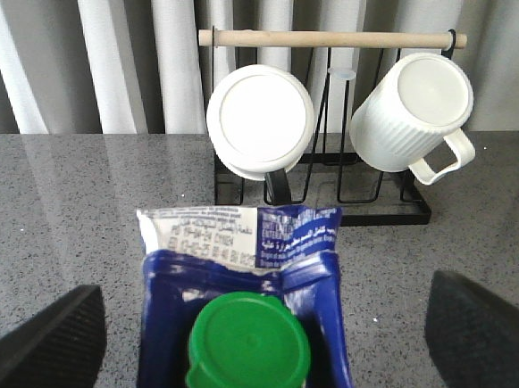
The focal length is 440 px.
Q: narrower than 5.5 in, the cup at 416,109? Write 1 for yes and 0 for no.
A: 1
Q: Quick one: the mug rack at 405,205 or the green cap at 250,351, which is farther out from the camera?
A: The mug rack
Q: Compute the norm of the vector from the mug rack at 405,205 to the cup at 416,109.
A: 5.8 in
